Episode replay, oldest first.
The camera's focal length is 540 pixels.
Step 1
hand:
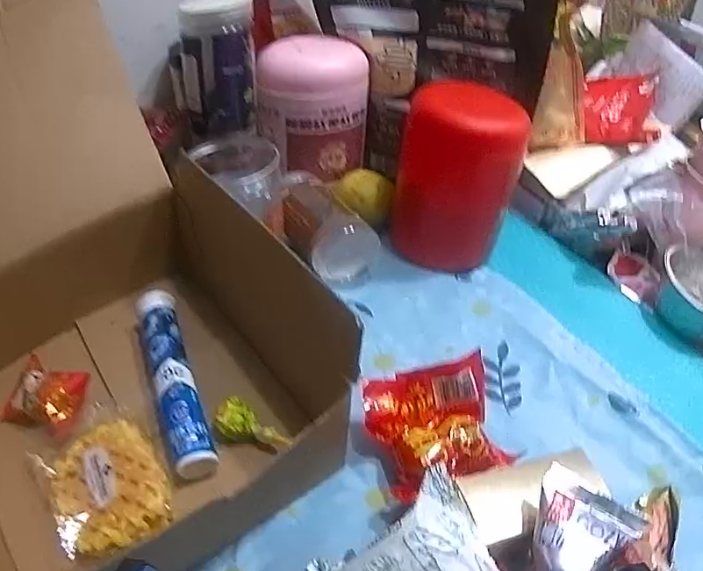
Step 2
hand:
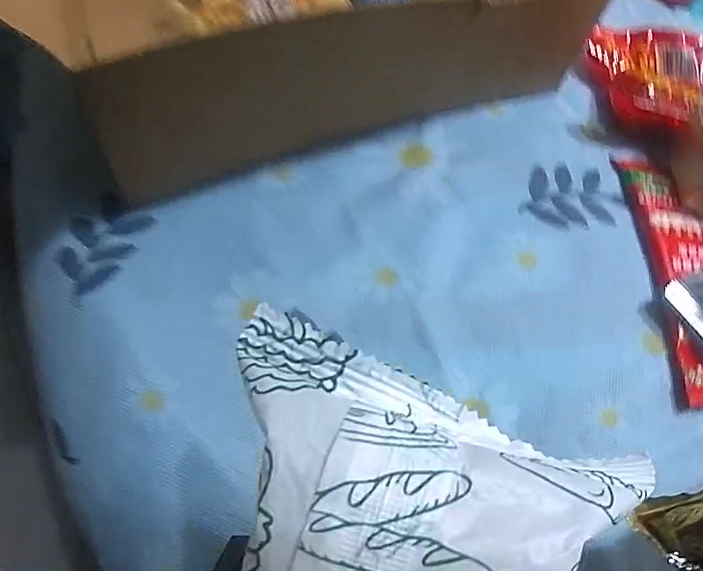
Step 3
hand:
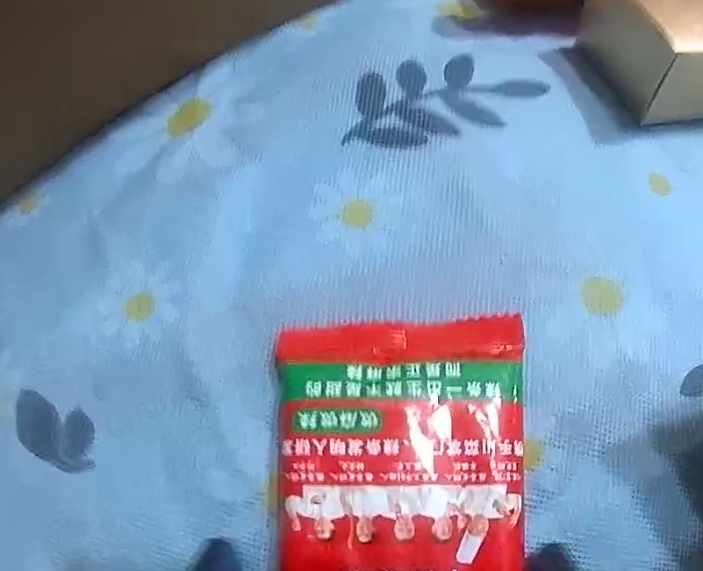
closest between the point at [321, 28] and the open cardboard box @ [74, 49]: open cardboard box @ [74, 49]
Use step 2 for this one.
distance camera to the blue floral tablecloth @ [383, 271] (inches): 8
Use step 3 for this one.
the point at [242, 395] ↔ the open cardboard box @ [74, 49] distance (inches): 4
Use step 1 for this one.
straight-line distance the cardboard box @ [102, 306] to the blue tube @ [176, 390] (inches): 5
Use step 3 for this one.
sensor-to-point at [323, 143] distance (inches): 6
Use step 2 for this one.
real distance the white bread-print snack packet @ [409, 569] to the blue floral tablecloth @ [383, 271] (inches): 6
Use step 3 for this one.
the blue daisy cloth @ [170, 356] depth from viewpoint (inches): 5
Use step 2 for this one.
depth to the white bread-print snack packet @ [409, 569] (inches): 3
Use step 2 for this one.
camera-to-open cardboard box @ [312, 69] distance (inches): 7
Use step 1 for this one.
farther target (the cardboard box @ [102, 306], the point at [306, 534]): cardboard box @ [102, 306]
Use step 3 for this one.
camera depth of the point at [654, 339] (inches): 5
